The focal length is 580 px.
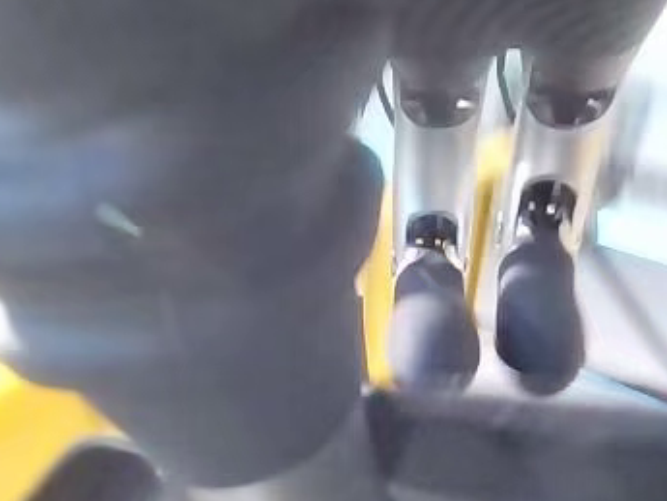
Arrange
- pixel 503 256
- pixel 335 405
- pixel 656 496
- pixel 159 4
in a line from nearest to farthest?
pixel 159 4 < pixel 335 405 < pixel 656 496 < pixel 503 256

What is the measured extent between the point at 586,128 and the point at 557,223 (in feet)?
0.08

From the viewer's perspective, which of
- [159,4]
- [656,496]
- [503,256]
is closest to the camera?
[159,4]

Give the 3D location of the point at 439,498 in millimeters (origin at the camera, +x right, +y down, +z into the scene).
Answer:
(21, 50, 111)

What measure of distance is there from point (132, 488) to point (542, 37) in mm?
161

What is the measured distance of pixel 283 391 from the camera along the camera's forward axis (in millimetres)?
67

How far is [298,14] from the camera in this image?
0.04 m

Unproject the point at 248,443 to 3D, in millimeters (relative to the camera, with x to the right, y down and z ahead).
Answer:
(-10, 23, 69)

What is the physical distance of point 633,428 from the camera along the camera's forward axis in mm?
103

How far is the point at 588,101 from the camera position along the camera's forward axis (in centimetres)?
10.9

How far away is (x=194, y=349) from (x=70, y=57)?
0.03m

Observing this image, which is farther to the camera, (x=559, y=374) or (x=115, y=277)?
(x=559, y=374)

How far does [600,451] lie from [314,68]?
0.09 meters

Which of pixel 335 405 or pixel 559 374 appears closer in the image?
pixel 335 405

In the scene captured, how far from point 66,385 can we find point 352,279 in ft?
0.11

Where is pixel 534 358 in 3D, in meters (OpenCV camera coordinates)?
(0.041, 0.022, 0.115)

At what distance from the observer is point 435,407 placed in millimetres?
117

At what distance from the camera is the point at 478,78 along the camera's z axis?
10.8 centimetres

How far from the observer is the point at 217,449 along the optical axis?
69mm

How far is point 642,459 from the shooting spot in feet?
0.33

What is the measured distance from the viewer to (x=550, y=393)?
0.11 meters

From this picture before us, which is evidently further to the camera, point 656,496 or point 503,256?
point 503,256
